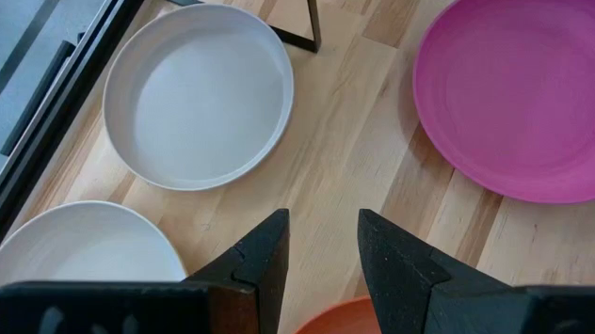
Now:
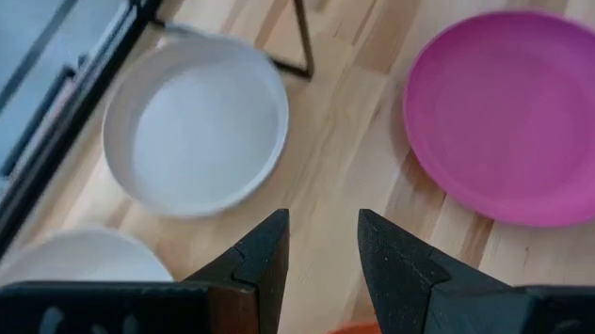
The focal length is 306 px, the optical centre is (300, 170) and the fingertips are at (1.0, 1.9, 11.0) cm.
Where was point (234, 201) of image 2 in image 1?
[238, 176]
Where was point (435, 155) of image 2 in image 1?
[444, 131]
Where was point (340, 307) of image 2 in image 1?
[342, 284]
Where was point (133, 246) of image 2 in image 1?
[136, 220]
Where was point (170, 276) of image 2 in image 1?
[174, 251]
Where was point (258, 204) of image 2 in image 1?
[263, 178]
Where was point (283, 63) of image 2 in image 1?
[289, 32]
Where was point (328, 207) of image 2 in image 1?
[333, 183]
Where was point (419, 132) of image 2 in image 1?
[428, 106]
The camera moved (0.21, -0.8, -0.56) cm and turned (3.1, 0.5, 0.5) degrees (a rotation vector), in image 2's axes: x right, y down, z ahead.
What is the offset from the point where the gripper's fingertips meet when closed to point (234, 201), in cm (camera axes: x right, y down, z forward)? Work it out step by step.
Same point in image 1: (238, 176)
Lens distortion: small
Without the rotation = (238, 176) rotated by (-3.1, -0.5, -0.5) degrees = (235, 193)
Shift in y = 193 − 201 = -8 px, too small to triangulate
Estimated depth ≈ 27.9 cm
Right of the camera = (x − centre x) × depth / focal length = (234 − 300) × 27.9 / 306 = -6.0 cm
Down from the camera = (y − centre y) × depth / focal length = (201 − 170) × 27.9 / 306 = 2.8 cm
From the fingertips = (right, down, depth) − fingertips = (-6.0, 2.8, 27.9) − (1.0, 1.9, 11.0) = (-7.0, 0.9, 16.9) cm
Between the fingers? no
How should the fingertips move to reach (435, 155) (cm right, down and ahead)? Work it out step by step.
Same point in image 1: (444, 131)
Lens distortion: small
Without the rotation = (444, 131) rotated by (-3.1, -0.5, -0.5) degrees = (440, 147)
Shift in y = 147 − 155 = -8 px, too small to triangulate
Estimated depth ≈ 27.2 cm
Right of the camera = (x − centre x) × depth / focal length = (435 − 300) × 27.2 / 306 = 12.0 cm
Down from the camera = (y − centre y) × depth / focal length = (155 − 170) × 27.2 / 306 = -1.3 cm
From the fingertips = (right, down, depth) − fingertips = (12.0, -1.3, 27.2) − (1.0, 1.9, 11.0) = (11.0, -3.2, 16.2) cm
Between the fingers? no
